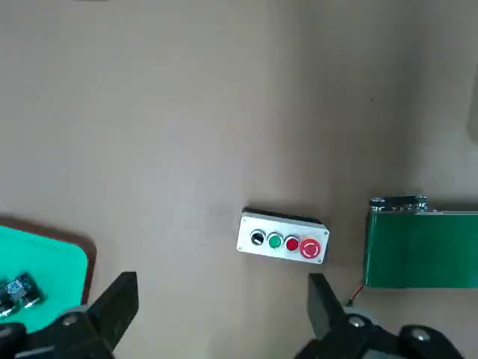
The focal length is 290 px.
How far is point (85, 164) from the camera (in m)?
0.603
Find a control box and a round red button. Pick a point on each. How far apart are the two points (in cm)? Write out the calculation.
Control box: pixel (267, 233), depth ≈ 55.4 cm
Round red button: pixel (309, 248), depth ≈ 53.7 cm
Gap in the image plane ≈ 8.0 cm
Depth gap = 55.4 − 53.7 = 1.7 cm
Total distance = √(gap in the image plane² + depth gap²) = √(8.0² + 1.7²) = 8.2 cm
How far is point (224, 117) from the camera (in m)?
0.583
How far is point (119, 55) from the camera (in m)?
0.564
